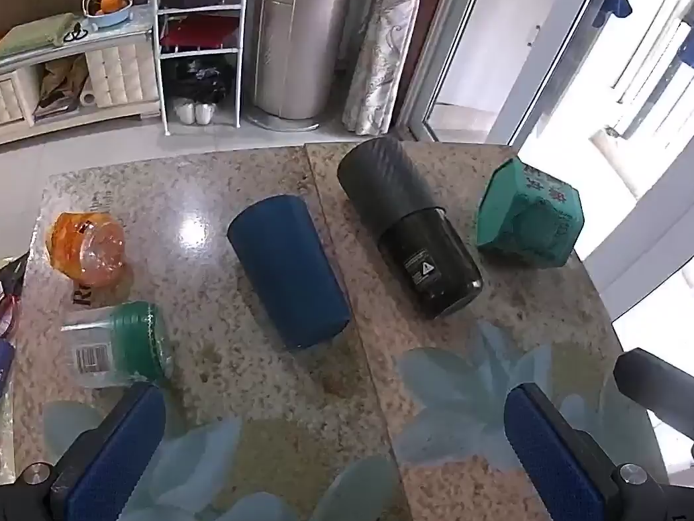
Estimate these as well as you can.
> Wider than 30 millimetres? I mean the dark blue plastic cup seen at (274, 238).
Yes
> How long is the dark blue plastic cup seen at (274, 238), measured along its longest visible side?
126 millimetres
